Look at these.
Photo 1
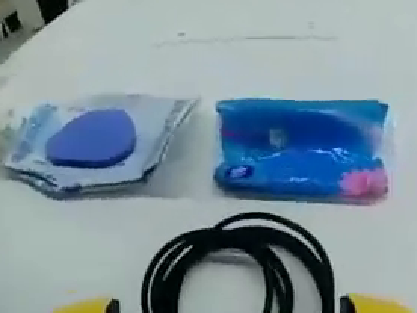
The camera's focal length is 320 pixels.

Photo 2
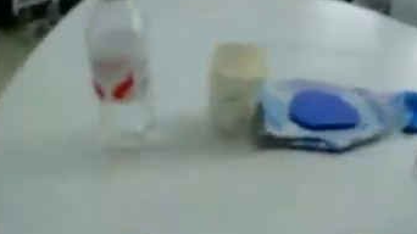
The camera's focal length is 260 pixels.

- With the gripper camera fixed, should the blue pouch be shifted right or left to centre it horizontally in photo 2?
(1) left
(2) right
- (1) left
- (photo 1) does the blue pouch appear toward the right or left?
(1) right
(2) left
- (2) left
